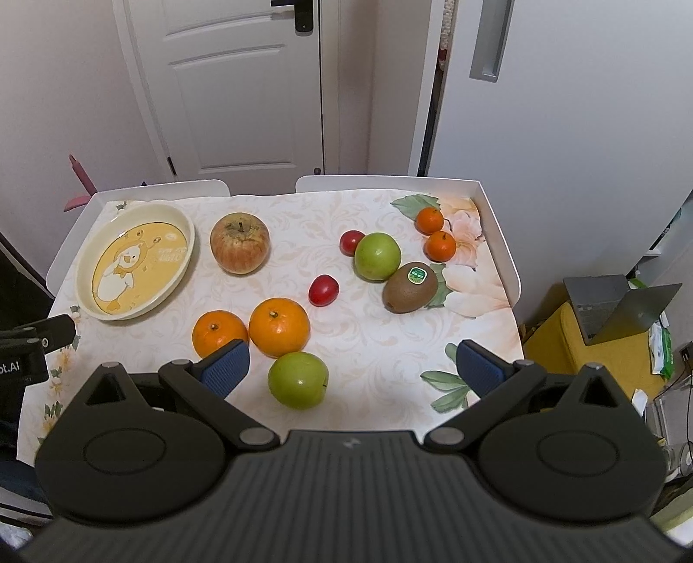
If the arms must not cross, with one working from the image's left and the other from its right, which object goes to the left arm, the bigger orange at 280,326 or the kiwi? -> the bigger orange
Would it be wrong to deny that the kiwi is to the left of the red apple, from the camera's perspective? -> no
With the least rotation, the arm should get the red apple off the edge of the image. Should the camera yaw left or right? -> right
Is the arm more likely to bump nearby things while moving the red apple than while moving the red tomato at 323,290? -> yes
